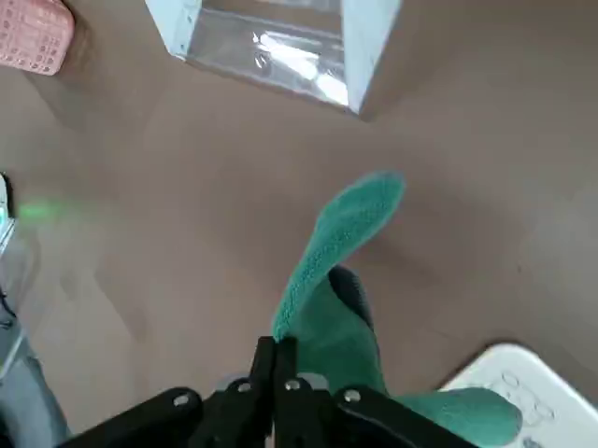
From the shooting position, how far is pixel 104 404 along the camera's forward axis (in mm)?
754

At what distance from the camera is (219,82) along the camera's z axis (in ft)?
1.927

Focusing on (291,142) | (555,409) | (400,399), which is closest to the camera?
(400,399)

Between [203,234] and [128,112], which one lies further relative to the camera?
[128,112]

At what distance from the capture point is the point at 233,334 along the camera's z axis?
581 mm

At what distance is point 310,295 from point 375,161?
33.1 cm

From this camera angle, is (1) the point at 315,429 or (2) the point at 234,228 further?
(2) the point at 234,228

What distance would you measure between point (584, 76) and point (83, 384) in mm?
1006

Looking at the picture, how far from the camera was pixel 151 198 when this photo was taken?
0.668 m

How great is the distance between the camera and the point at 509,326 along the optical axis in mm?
397

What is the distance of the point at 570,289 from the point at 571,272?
1.8 centimetres

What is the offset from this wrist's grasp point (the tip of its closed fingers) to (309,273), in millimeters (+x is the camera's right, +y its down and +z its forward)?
(13, -33, 11)

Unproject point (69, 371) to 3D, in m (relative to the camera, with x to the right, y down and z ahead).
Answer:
(-0.524, 0.333, 0.815)

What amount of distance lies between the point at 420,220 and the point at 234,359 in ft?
1.192

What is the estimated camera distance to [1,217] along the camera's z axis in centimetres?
93.6

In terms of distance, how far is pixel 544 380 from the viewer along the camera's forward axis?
380mm

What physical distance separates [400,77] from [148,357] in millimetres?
645

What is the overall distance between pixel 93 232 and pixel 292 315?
0.743 metres

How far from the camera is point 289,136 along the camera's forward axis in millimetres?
527

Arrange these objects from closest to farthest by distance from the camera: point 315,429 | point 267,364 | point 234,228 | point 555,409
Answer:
point 315,429 < point 267,364 < point 555,409 < point 234,228

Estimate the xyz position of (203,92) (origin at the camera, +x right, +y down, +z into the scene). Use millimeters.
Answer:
(-163, -223, 605)

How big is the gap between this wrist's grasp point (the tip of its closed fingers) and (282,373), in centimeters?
3.8

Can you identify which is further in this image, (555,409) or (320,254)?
(555,409)

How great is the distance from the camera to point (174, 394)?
10.3 centimetres

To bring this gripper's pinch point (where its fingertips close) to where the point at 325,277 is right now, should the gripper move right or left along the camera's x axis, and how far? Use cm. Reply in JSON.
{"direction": "right", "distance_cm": 2.2}

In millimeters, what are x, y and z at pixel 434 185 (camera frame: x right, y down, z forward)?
(161, -48, 432)

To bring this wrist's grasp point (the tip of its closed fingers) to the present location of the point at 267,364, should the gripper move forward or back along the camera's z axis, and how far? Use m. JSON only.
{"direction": "back", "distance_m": 0.031}
